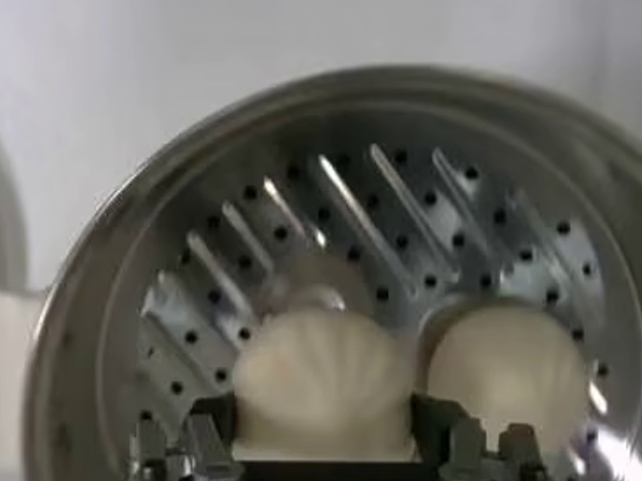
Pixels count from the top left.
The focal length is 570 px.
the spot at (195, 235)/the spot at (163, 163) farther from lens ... The spot at (195, 235).
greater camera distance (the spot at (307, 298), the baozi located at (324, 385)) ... The spot at (307, 298).
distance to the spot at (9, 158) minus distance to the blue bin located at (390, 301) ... Blue bin not visible.
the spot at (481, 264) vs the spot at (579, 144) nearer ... The spot at (579, 144).
